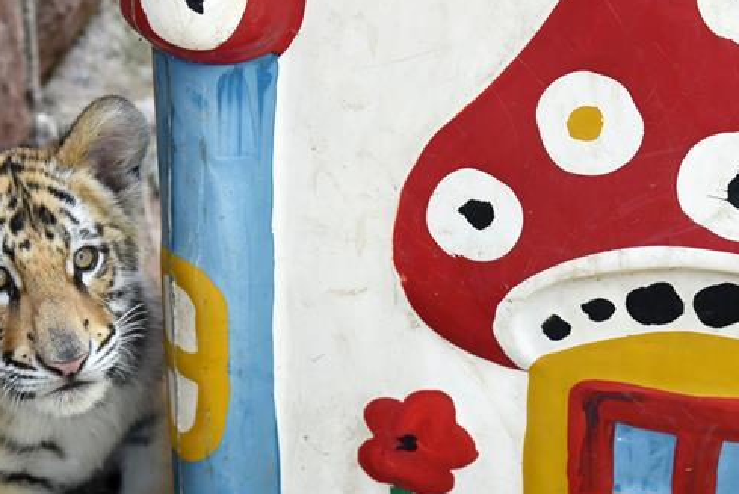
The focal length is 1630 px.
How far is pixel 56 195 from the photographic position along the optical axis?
8.69 ft

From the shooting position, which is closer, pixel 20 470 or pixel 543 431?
pixel 543 431

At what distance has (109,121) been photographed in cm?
269

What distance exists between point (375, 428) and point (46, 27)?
82.3 inches

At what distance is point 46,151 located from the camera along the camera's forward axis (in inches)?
108

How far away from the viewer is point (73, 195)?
8.76 feet

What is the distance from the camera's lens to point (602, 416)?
92.4 inches

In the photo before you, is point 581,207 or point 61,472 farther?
point 61,472

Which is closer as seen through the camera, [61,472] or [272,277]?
[272,277]

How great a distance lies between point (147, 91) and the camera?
14.5 feet

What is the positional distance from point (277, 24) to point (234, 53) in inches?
2.7

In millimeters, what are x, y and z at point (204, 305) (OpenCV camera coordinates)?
(-240, 86, 2372)

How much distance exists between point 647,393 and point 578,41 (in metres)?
0.52

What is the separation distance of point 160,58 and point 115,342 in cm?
55

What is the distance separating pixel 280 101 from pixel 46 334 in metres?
0.55

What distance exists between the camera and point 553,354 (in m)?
2.33

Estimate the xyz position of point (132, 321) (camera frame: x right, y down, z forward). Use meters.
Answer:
(-0.40, 0.12, 2.74)

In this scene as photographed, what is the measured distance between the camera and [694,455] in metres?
2.34

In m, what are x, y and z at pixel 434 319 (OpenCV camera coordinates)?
(0.09, 0.10, 2.35)

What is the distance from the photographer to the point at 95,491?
327 cm

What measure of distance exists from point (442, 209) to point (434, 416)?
325mm
